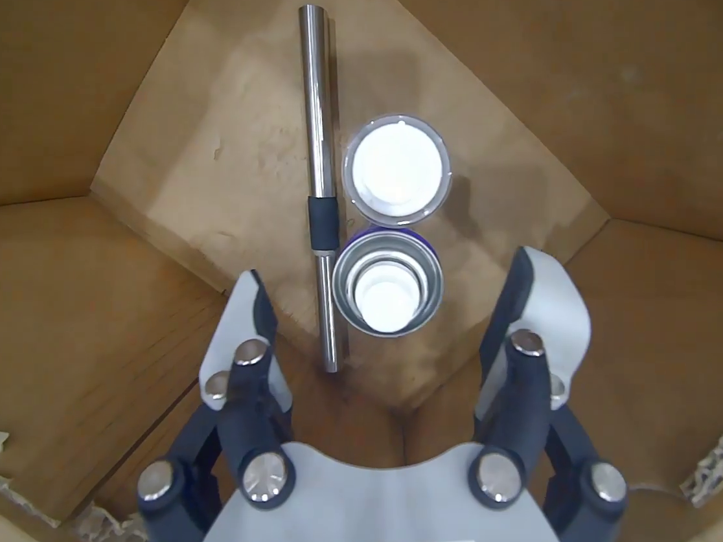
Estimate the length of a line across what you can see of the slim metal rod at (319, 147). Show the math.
True span ≈ 23.0 cm
Edge pixels: (312, 5), (332, 371)
Span in pixels = √((332 − 312)² + (371 − 5)²) = 367 px
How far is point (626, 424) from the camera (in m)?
0.112
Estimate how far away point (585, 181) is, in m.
0.191
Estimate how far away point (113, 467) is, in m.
0.114
